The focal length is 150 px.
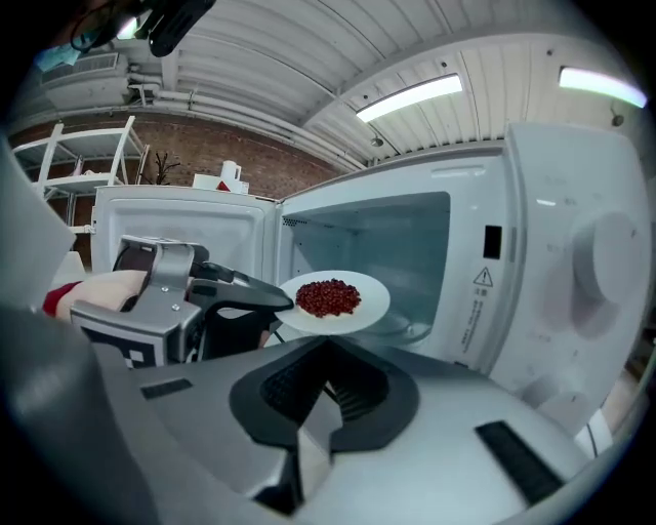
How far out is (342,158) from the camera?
7.655 ft

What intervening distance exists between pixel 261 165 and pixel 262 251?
2166 millimetres

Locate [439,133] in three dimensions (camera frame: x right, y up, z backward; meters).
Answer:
(1.632, 1.867, -1.619)

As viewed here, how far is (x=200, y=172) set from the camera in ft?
4.484

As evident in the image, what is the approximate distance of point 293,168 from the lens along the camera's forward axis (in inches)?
84.30

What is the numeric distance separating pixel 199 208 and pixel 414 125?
8.867 ft

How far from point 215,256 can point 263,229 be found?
0.097m

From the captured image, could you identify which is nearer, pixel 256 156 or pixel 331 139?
pixel 256 156

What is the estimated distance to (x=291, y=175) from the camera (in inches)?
84.30

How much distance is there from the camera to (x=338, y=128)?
6.435 feet

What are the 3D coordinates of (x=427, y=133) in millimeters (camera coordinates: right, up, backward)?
(1480, 1887, -1700)

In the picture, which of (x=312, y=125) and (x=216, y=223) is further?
(x=312, y=125)

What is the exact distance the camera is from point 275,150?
1900 millimetres

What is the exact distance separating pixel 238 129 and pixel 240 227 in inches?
92.14

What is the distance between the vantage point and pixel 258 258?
0.271 m

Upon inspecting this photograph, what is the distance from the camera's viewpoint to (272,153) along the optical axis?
6.178 feet
